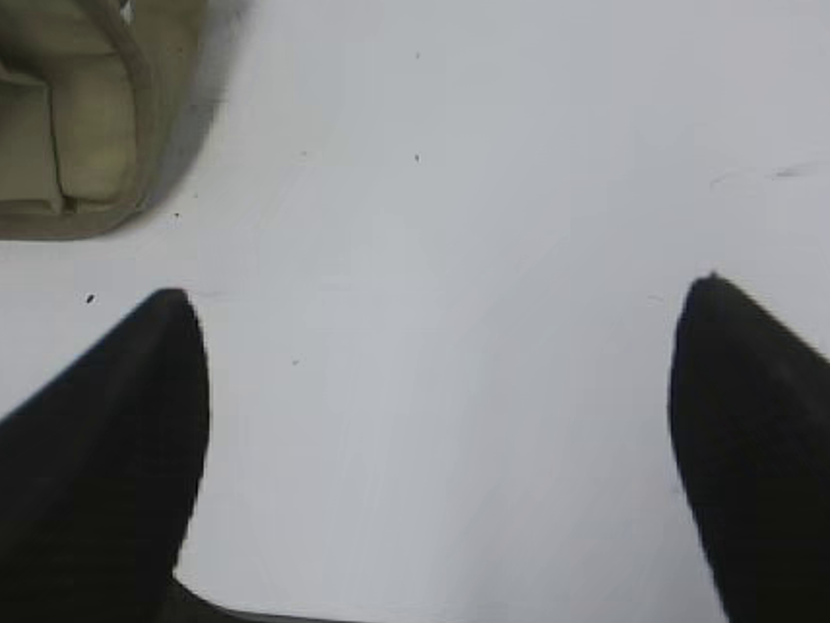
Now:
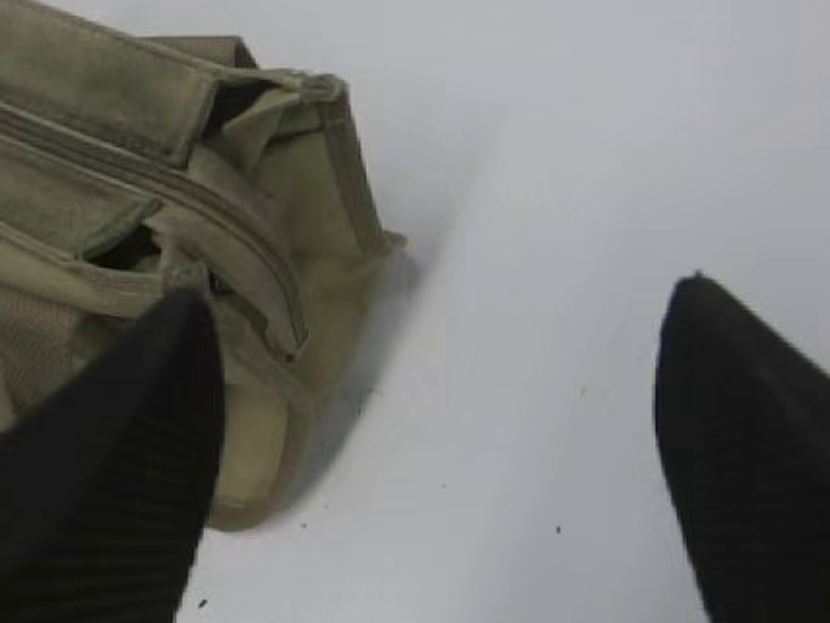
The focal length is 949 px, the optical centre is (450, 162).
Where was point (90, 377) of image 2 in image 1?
on the gripper
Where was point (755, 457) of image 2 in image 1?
on the gripper
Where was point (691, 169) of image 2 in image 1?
out of view
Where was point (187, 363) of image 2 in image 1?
on the gripper
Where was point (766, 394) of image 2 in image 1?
on the gripper
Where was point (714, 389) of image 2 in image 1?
on the gripper
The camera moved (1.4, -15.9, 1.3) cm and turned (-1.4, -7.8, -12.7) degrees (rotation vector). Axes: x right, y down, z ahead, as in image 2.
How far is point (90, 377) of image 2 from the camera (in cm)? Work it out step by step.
Match in image 1: it moves with the camera, so can't triangulate
Depth ≈ 9.5 cm
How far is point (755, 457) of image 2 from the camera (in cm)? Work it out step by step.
Match in image 1: it moves with the camera, so can't triangulate
Depth ≈ 8.9 cm
